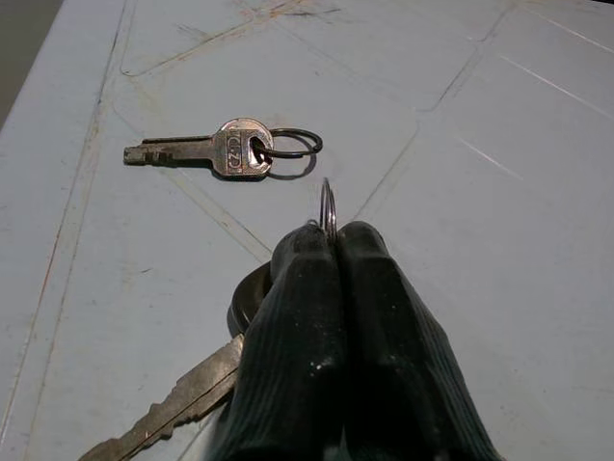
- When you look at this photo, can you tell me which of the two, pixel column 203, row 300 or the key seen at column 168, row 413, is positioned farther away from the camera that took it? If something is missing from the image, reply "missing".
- Pixel column 203, row 300
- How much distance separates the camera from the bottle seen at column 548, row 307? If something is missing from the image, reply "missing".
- missing
